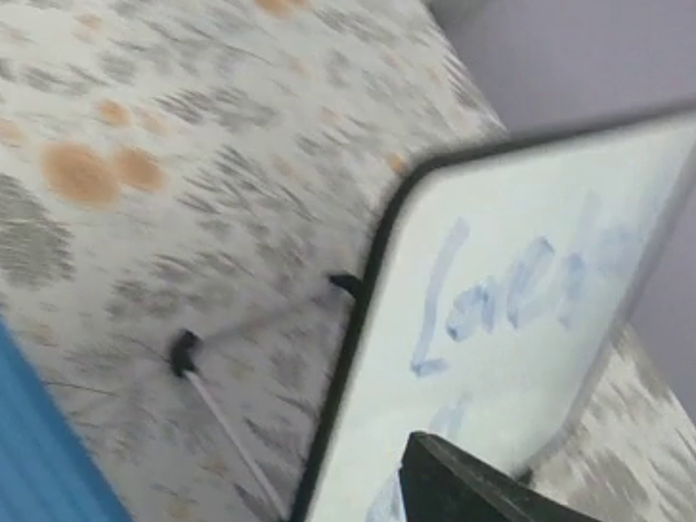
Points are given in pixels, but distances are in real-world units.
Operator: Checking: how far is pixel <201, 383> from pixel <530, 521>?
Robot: The distance of pixel <201, 383> from pixel <530, 521> is about 30.6 cm.
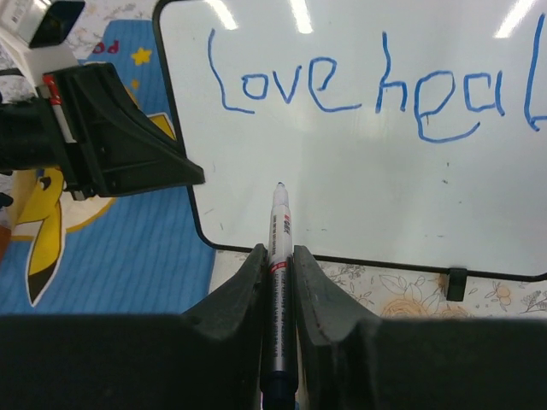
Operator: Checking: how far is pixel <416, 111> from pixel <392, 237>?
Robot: The distance of pixel <416, 111> from pixel <392, 237> is about 10.0 cm.
